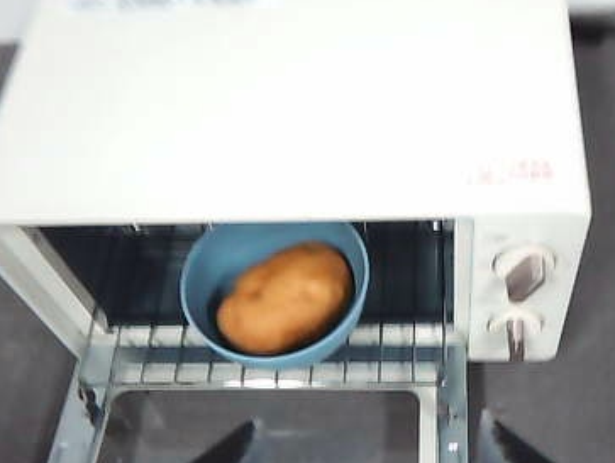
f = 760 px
1. Can you measure pixel (448,433) to the orange-brown potato at (283,295)? Give it in metres. Just the number.
0.158
2. From the camera's point of view, is pixel (214,200) or pixel (448,433) farther away?
pixel (448,433)
3. Depth of pixel (398,75) from the viewer? Give it in metres. Just the number.
0.475
4. Estimate depth: the orange-brown potato at (283,295). Give it in metres. Just the number.
0.478
5. Find the depth of pixel (583,433). Give it in metres. Just the number.
0.533
